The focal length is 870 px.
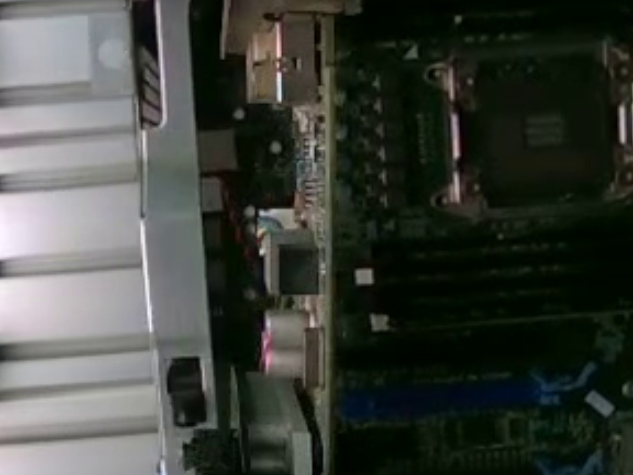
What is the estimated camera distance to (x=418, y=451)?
15.83 inches

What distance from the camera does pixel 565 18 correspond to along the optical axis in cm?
38.8

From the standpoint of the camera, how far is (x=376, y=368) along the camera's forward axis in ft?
1.293

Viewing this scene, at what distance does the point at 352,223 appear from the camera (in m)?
0.389

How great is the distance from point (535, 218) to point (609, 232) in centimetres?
3.5

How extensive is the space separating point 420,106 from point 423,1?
0.152ft

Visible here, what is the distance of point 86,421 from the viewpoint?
1.330ft

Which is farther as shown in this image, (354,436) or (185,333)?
(354,436)

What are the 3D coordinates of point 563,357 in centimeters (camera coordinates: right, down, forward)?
(11.1, 5.4, 40.3)

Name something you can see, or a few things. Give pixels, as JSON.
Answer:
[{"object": "gpu", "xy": [315, 322]}]

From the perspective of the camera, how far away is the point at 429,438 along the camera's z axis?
1.319 ft

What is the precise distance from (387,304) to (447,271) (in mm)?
31

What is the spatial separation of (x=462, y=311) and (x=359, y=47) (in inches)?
4.95

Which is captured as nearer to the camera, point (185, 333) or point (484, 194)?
point (185, 333)

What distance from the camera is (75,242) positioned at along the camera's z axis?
0.398 meters

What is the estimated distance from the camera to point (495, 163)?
15.36 inches

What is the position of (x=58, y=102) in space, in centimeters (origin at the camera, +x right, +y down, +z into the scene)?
(-12.0, -6.3, 39.2)
